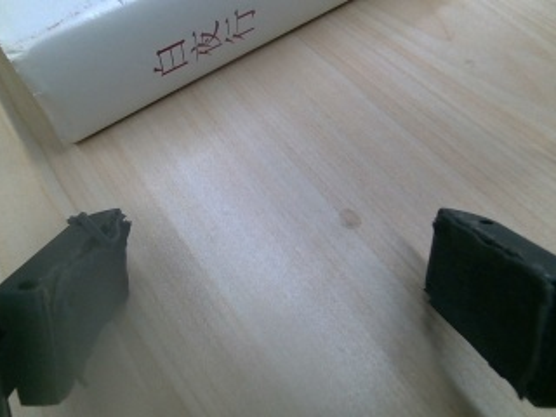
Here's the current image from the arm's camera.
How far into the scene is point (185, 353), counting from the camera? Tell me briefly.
The depth is 0.091m.
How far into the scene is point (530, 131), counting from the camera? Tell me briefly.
The depth is 0.135m.
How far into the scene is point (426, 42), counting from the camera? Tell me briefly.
The depth is 0.154m.
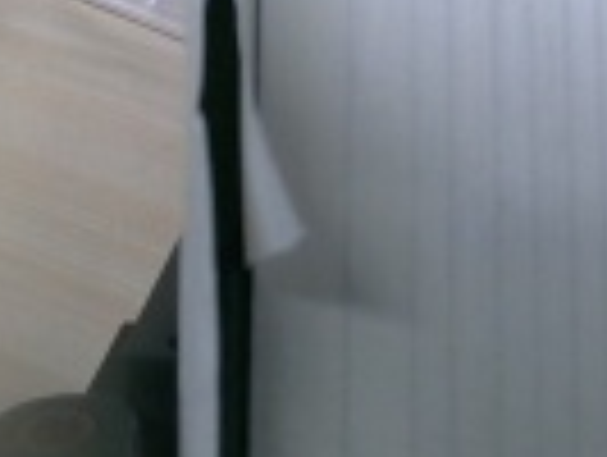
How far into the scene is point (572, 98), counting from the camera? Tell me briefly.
The depth is 0.067m.
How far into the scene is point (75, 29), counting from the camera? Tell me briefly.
The depth is 0.303m.
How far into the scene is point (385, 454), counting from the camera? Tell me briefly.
The depth is 0.067m.
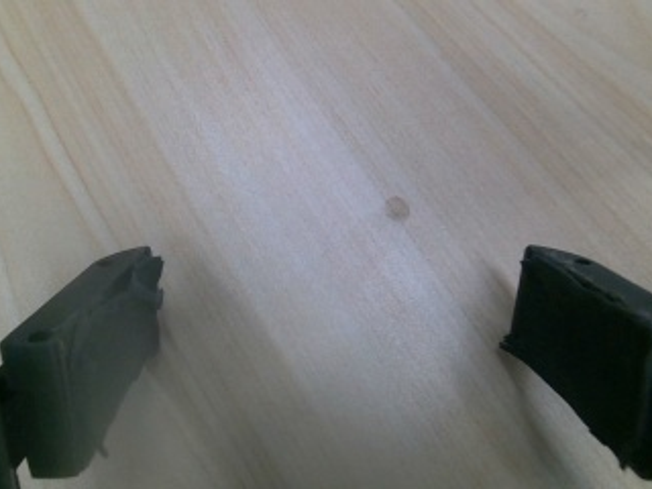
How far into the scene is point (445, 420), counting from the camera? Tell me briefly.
The depth is 0.098m.
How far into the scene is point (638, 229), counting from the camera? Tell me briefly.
The depth is 0.115m.
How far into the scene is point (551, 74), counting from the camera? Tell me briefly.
The depth is 0.129m.
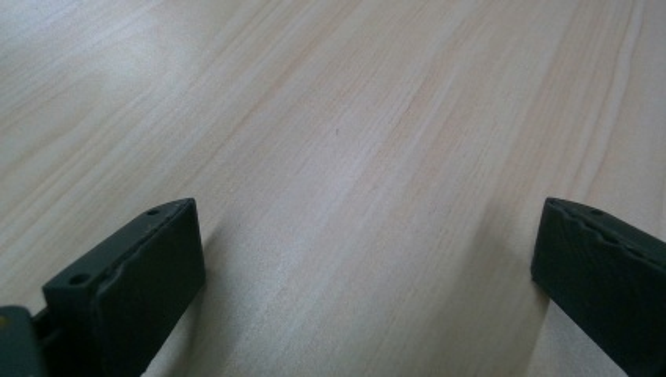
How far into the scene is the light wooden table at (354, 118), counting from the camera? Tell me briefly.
The depth is 0.122m.
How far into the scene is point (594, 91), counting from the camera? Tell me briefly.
The depth is 0.127m.
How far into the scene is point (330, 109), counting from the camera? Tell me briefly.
The depth is 0.124m.
